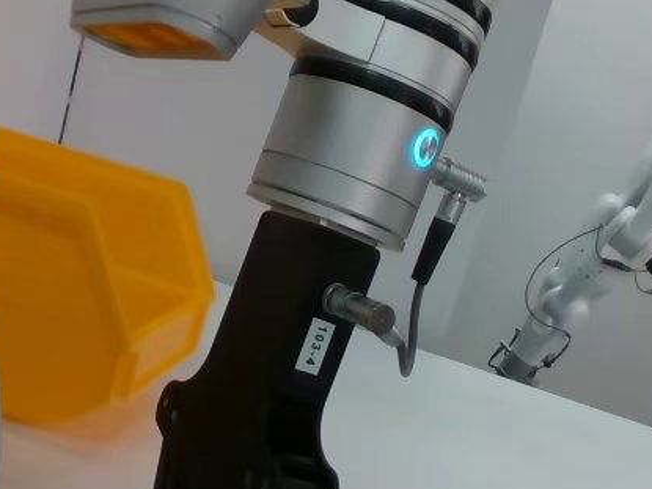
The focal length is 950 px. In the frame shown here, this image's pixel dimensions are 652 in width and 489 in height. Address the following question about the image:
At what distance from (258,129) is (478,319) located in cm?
160.3

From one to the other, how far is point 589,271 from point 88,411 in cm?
162.1

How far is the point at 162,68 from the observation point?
89.1cm

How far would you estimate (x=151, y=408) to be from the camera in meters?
0.537

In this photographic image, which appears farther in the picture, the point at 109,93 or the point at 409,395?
the point at 109,93

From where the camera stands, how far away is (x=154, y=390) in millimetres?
564

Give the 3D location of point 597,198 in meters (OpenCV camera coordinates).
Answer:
(0.643, -0.108, 2.326)

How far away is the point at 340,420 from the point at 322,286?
33.3 centimetres

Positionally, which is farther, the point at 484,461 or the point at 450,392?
the point at 450,392

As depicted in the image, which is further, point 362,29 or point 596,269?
point 596,269

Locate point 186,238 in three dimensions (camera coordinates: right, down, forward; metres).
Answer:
(-0.083, -0.004, 0.566)

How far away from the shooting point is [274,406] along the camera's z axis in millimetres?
285

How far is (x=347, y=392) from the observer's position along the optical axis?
66.2 centimetres

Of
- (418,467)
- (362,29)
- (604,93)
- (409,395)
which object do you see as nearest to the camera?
(362,29)

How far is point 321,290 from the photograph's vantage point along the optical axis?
11.18 inches

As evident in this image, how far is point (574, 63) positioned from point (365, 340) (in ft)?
5.333

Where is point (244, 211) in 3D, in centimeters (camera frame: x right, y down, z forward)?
(-7.7, -3.1, 89.7)

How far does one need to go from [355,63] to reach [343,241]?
52mm

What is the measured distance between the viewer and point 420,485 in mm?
538

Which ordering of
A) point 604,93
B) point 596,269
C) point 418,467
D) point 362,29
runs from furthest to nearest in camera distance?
point 604,93, point 596,269, point 418,467, point 362,29

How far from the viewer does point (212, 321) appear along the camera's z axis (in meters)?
0.746

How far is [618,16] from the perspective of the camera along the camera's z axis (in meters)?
2.227

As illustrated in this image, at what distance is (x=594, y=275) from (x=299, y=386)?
5.705 ft
